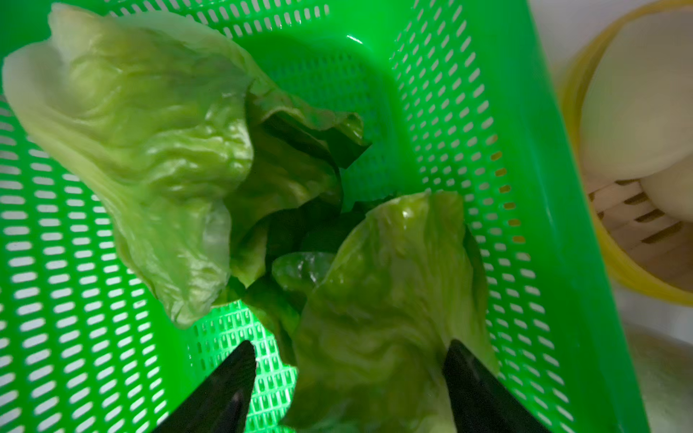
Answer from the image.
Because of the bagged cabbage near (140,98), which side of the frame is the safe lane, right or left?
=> Right
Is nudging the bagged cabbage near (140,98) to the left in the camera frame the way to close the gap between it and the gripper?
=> No
